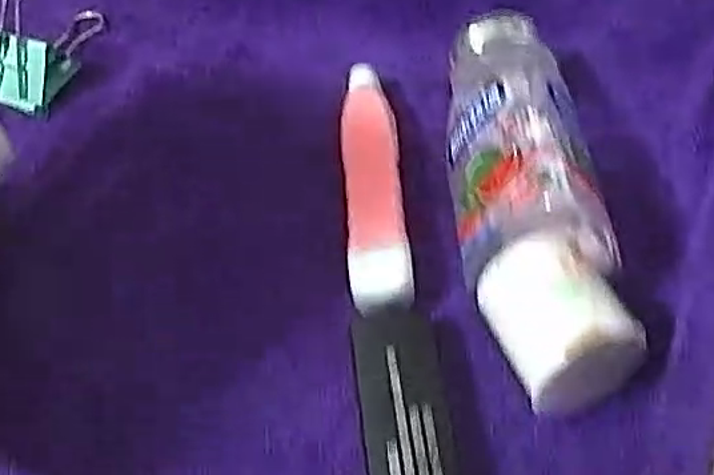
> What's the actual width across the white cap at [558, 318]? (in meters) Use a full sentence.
A gripper closing on the white cap at [558, 318] needs an opening of about 0.027 m.
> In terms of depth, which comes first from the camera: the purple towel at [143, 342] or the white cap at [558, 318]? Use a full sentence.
The purple towel at [143, 342] and the white cap at [558, 318] differ in depth, and the closer of them is the white cap.
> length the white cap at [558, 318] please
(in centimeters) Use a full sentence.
In real life, the white cap at [558, 318] is about 4.1 cm long.
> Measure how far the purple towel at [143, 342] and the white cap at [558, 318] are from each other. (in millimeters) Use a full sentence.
The distance separating the purple towel at [143, 342] and the white cap at [558, 318] is roughly 113 mm.
